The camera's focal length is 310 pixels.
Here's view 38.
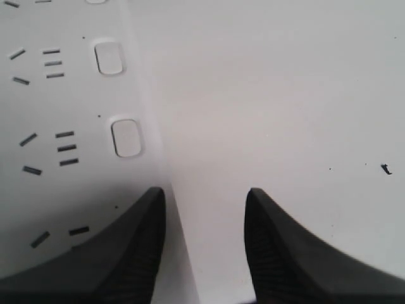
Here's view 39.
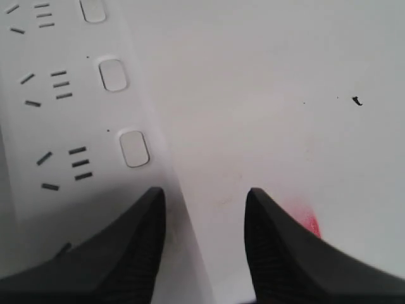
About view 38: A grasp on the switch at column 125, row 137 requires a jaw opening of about 1.3 centimetres.
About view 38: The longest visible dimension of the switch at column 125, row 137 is 1.9 centimetres.
